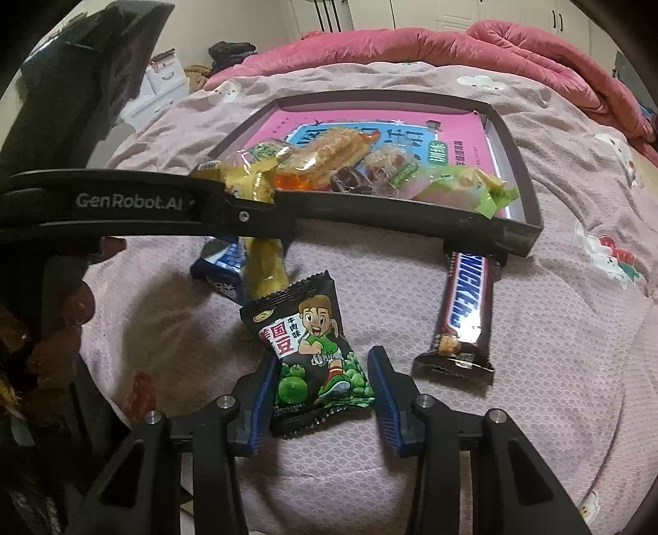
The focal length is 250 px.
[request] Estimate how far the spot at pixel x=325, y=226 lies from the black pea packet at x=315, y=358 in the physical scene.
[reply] Roughly 3.9 in.
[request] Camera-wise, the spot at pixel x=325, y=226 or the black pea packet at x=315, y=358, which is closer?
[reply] The black pea packet at x=315, y=358.
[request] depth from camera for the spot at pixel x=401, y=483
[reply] Roughly 3.3 in.
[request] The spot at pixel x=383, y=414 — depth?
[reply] Roughly 3.2 in.
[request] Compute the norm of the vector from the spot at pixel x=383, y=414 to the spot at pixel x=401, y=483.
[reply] Roughly 1.6 in.
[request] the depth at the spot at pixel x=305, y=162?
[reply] Roughly 7.0 in.
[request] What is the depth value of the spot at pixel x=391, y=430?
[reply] Roughly 2.8 in.
